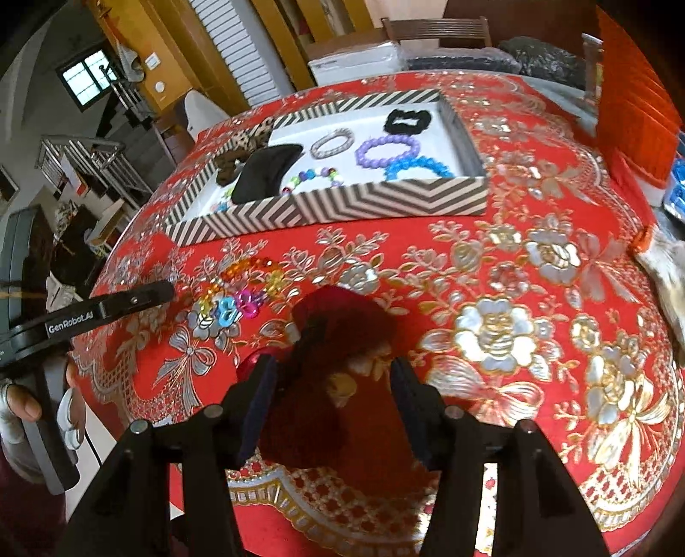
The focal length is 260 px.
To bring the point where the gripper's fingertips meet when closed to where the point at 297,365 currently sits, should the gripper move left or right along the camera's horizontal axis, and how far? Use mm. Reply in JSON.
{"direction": "left", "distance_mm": 19}

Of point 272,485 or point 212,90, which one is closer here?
point 272,485

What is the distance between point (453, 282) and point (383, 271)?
0.047 m

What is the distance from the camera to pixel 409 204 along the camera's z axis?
0.577 ft

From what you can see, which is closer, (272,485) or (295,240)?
(272,485)

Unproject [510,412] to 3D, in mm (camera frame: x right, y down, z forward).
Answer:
(93, 62, 102)

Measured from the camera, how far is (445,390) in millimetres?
122

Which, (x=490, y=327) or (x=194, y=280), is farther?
(x=194, y=280)

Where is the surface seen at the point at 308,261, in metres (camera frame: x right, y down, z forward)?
(-0.017, -0.025, 0.200)

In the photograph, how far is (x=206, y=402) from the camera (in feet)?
0.535

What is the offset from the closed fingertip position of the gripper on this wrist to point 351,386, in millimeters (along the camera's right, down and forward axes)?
(10, 15, 11)

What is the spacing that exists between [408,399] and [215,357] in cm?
14.9

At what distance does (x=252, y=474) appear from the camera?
0.126 meters

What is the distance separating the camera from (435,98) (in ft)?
0.848

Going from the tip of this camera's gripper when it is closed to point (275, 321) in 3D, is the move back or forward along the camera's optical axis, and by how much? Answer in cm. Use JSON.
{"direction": "forward", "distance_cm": 5.1}

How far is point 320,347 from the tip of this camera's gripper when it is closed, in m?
0.017

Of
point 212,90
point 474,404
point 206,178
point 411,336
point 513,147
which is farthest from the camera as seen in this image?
point 212,90

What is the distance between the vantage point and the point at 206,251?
0.259m

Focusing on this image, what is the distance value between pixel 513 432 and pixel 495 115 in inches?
15.03

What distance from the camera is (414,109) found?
279 mm

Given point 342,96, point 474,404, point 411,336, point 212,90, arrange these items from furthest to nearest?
point 212,90
point 342,96
point 411,336
point 474,404

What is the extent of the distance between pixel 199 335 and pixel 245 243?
3.84 inches

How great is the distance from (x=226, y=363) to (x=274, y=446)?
0.078 metres

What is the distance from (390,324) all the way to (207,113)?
1.319m

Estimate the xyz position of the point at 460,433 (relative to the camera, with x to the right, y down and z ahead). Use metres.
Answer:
(0.038, 0.041, 0.063)

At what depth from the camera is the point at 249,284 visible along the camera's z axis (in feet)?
0.684

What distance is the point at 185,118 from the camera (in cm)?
94.7
